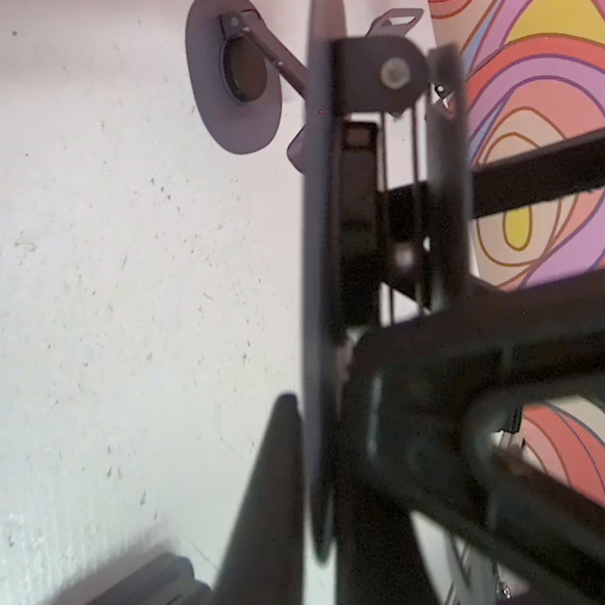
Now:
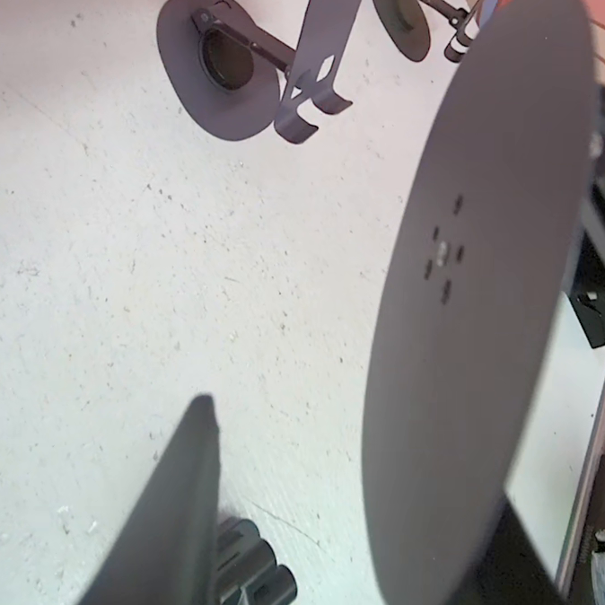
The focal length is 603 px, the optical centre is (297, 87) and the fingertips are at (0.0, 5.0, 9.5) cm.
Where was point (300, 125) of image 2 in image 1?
[309, 156]
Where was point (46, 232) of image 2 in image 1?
[50, 205]
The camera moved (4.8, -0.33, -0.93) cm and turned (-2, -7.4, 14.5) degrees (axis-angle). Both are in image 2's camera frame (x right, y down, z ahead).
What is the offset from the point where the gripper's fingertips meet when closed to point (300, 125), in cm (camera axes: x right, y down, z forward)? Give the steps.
In image 1: (309, 156)
Lens distortion: small
Without the rotation = (309, 156) rotated by (2, 7.4, -14.5) degrees = (401, 121)
Disparity in x = 401 − 300 = 101 px
Pixels from centre = 401 − 297 = 104 px
Depth = (focal length × move right − pixels from centre × move ahead) ÷ disparity = (603 × 4.8 − 104 × (-0.93)) ÷ 101 = (2894.4 − (-96.72)) ÷ 101 = 2991.12 ÷ 101 = 29.6 cm
Right of the camera ≈ 0.2 cm
Down from the camera ≈ 1.7 cm
Offset = (right, down, depth) − fingertips = (0.2, 1.7, 29.6) − (0.0, 5.0, 9.5) = (0.2, -3.3, 20.1) cm
Would closing now pinch that exact spot? no
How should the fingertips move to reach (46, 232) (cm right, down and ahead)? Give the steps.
In image 1: (50, 205)
Lens distortion: small
Without the rotation = (50, 205) rotated by (2, 7.4, -14.5) degrees = (170, 225)
Disparity in x = 170 − 46 = 124 px
Pixels from centre = 170 − 297 = -127 px
Depth = (focal length × move right − pixels from centre × move ahead) ÷ disparity = (603 × 4.8 − (-127) × (-0.93)) ÷ 124 = (2894.4 − 118.11) ÷ 124 = 2776.29 ÷ 124 = 22.4 cm
Right of the camera ≈ -9.3 cm
Down from the camera ≈ 5.0 cm
Offset = (right, down, depth) − fingertips = (-9.3, 5.0, 22.4) − (0.0, 5.0, 9.5) = (-9.3, 0.0, 12.9) cm
Would closing now pinch that exact spot? no
